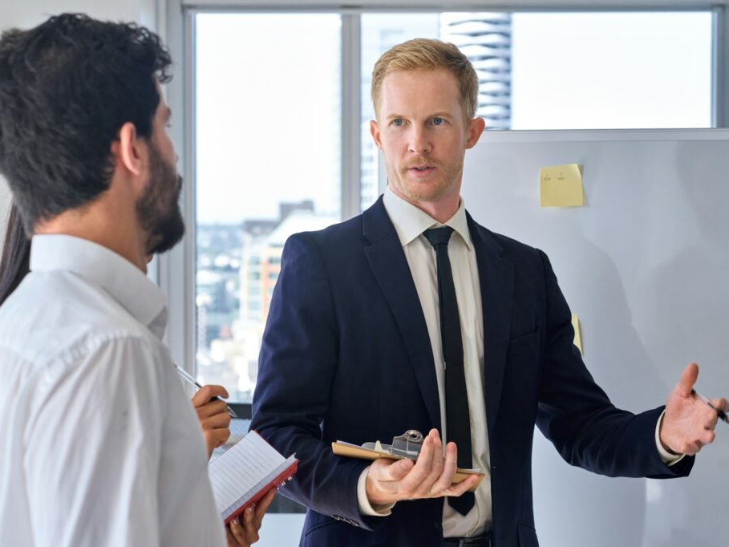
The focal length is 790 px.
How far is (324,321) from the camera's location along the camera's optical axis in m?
1.41

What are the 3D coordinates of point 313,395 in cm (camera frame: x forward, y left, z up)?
(138, 9, -21)

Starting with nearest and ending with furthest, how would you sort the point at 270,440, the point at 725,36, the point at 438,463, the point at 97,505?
the point at 97,505
the point at 438,463
the point at 270,440
the point at 725,36

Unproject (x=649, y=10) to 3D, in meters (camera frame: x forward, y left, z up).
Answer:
(2.77, -1.00, 0.92)

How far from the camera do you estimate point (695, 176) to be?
222cm

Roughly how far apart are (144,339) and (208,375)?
2.10 m

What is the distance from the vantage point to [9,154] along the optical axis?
827 mm

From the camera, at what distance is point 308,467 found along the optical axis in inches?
51.2

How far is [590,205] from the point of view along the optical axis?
2.25m

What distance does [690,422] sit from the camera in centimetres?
135

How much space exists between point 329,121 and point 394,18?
1.41 feet

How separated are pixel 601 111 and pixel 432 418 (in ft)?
5.87

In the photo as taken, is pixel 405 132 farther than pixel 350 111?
No

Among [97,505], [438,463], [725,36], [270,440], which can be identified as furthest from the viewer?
[725,36]

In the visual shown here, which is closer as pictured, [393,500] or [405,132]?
[393,500]

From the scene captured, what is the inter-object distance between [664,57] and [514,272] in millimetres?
1648

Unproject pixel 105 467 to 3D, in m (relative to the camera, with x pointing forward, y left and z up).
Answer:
(0.71, 0.23, -0.17)

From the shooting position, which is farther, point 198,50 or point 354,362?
point 198,50

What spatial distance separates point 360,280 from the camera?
1.46 meters

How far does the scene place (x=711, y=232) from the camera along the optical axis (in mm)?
2215

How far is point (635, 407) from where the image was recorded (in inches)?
86.0

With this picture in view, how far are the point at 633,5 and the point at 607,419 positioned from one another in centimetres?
178

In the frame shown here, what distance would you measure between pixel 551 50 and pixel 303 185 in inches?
39.5
